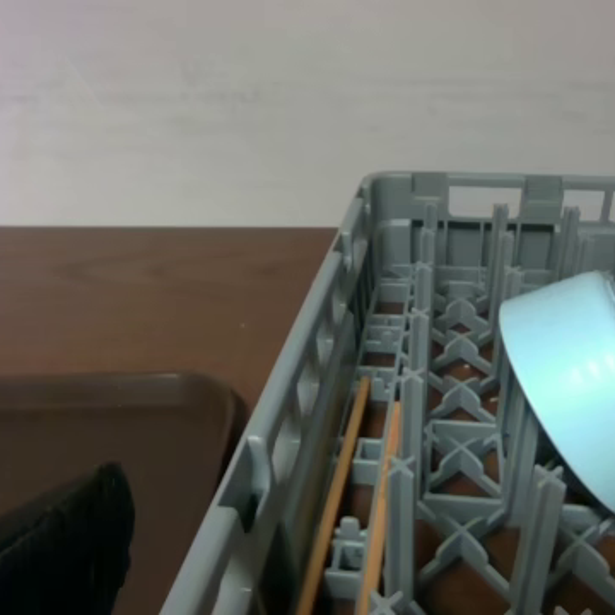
- How far do the arm's fingertips sit from the white cup?
- 155 mm.
